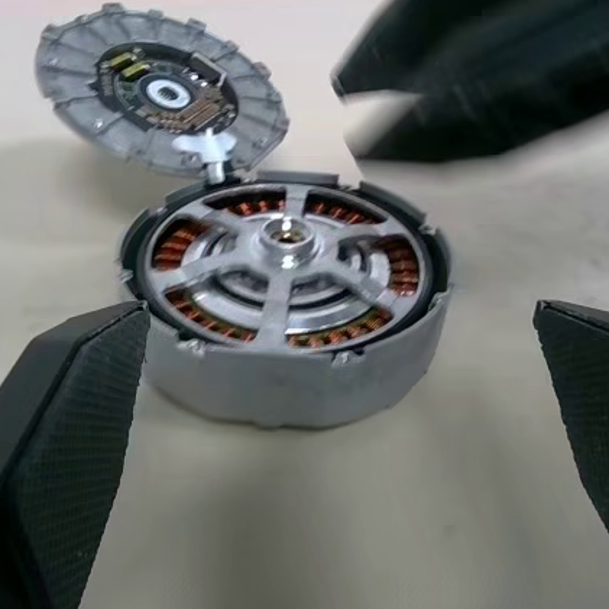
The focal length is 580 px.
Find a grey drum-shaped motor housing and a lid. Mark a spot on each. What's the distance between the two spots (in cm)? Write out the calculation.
Grey drum-shaped motor housing: pixel (317, 389), depth ~ 12.5 cm
Lid: pixel (162, 93), depth ~ 20.4 cm
Gap in the image plane ~ 10.2 cm
Depth gap = 20.4 - 12.5 = 7.9 cm
Straight-line distance = sqrt(gap in the image plane**2 + depth gap**2) = sqrt(10.2**2 + 7.9**2) = 12.9 cm
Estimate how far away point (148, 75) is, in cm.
20.7
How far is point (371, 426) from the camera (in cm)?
14.0
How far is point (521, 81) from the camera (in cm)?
9.0
